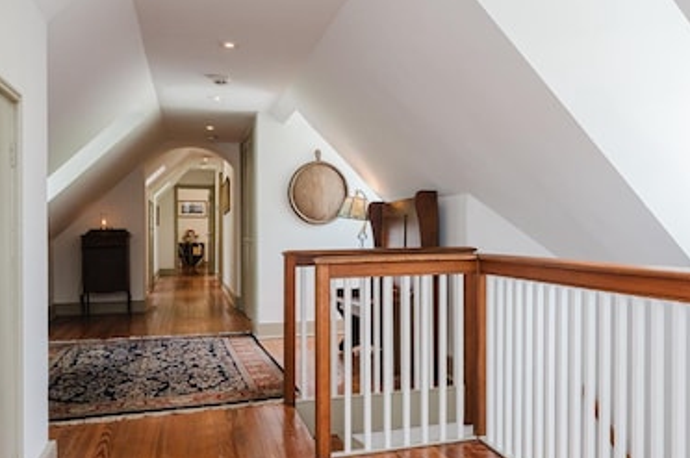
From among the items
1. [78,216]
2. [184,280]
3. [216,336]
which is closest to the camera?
[216,336]

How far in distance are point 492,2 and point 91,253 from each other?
691 cm

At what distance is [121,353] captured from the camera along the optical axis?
5.83 meters

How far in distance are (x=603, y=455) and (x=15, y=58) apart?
250cm

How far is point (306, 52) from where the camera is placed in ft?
14.9

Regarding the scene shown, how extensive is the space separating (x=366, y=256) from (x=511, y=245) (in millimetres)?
1812

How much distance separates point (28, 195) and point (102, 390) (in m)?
2.25

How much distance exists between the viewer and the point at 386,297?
10.3 ft

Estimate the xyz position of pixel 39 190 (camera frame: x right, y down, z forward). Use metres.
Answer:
(-1.21, -0.15, 2.83)

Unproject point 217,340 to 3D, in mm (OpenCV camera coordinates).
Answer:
(-1189, 1069, 6453)

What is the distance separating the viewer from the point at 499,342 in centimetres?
299

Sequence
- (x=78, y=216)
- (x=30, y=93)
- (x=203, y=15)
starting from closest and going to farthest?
1. (x=30, y=93)
2. (x=203, y=15)
3. (x=78, y=216)

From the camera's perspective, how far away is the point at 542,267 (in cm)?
250

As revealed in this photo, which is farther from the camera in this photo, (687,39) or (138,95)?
(138,95)

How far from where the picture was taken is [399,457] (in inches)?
114

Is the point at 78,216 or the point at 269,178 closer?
the point at 269,178

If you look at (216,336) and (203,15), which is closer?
(203,15)

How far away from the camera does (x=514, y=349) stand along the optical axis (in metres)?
2.88

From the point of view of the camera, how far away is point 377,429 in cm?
362

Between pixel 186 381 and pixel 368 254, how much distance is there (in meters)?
2.25

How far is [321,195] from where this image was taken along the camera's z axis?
6.90 m

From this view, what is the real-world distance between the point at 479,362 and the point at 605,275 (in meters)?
1.18

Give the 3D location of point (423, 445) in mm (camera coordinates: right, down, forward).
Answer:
(373, 1015, 3021)
